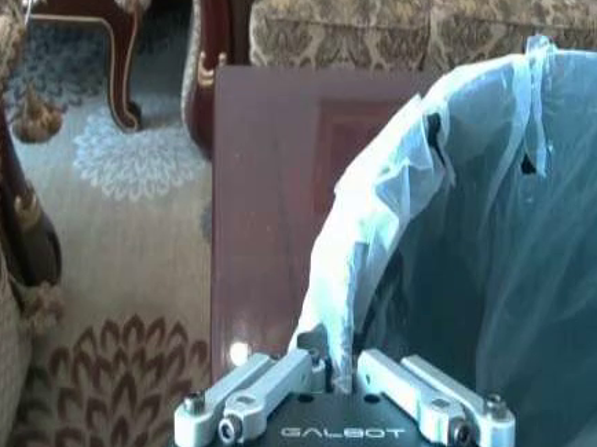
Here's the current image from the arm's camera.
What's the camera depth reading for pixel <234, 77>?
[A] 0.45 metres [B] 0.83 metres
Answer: [B] 0.83 metres
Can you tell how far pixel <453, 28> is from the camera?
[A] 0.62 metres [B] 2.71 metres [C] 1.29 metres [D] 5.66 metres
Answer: [C] 1.29 metres
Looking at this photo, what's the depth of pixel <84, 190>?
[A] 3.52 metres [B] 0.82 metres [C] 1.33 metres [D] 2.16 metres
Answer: [C] 1.33 metres
